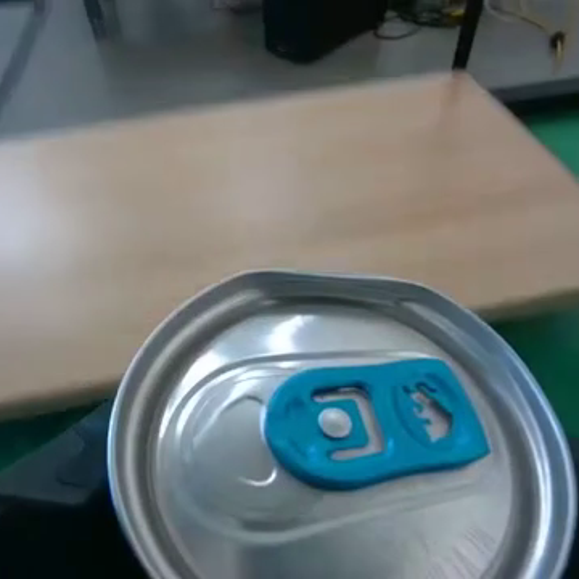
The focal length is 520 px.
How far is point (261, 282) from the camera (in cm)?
8.2
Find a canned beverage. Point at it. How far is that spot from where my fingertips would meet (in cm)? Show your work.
Where the fingertips would meet: pixel (298, 386), depth ≈ 11.0 cm
Canned beverage: pixel (336, 447), depth ≈ 6.7 cm
Ahead = object depth − fingertip depth = 6.7 − 11.0 = -4.3 cm
Right of the fingertips ≈ 0.1 cm
Down from the fingertips ≈ 0.0 cm
Total distance = √(ahead² + right² + down²) = √((-4.3)² + 0.1² + 0.0²) = 4.3 cm
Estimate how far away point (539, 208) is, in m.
0.25
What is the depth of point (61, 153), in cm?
31.5
